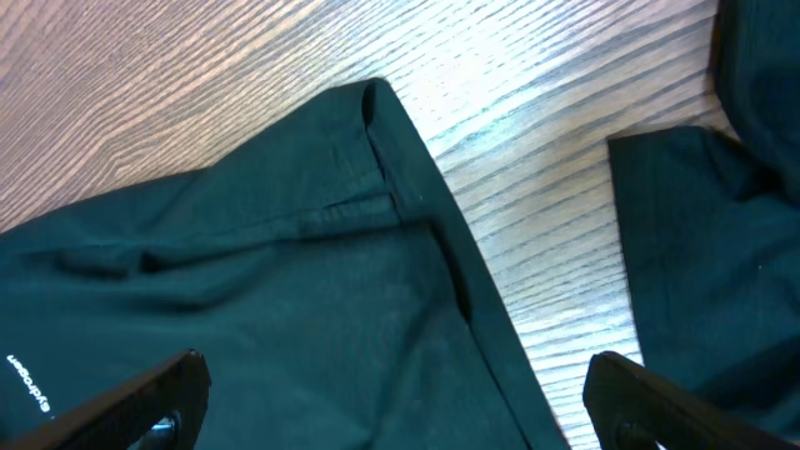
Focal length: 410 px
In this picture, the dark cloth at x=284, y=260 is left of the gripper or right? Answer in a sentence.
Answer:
In the photo, the dark cloth at x=284, y=260 is found to the left of the gripper.
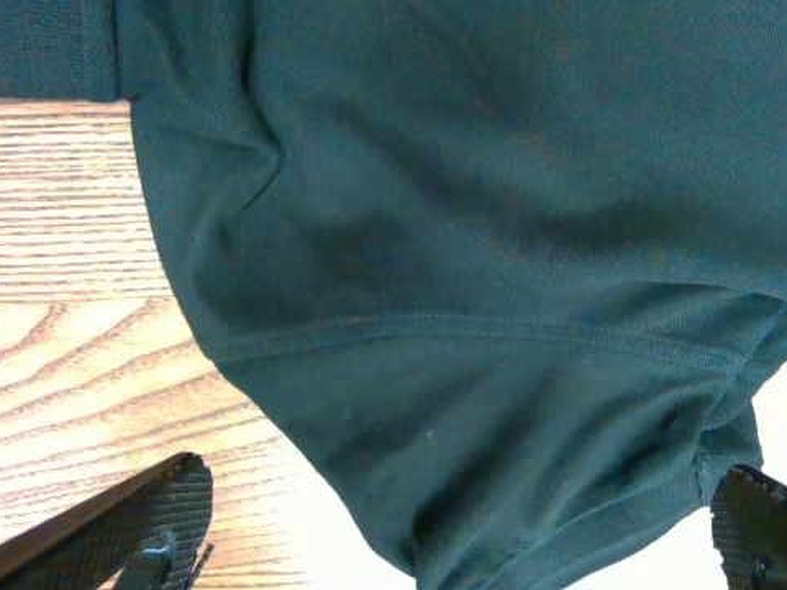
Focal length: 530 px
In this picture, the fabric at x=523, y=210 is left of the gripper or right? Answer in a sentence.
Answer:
In the photo, the fabric at x=523, y=210 is found to the right of the gripper.
